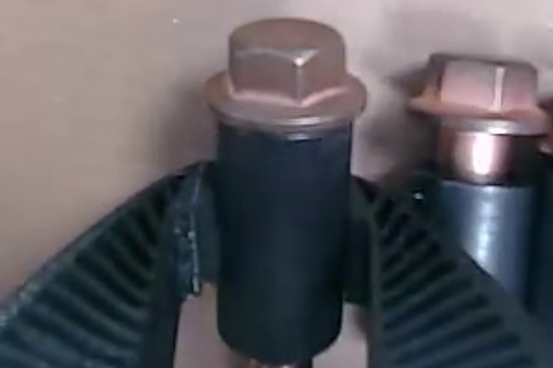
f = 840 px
Would the black sleeve located at (280, 272) go between two walls 30 millimetres apart? yes
camera to the copper bolt located at (283, 71) distance pls 113 millimetres
depth of the black sleeve located at (280, 272) 121 millimetres
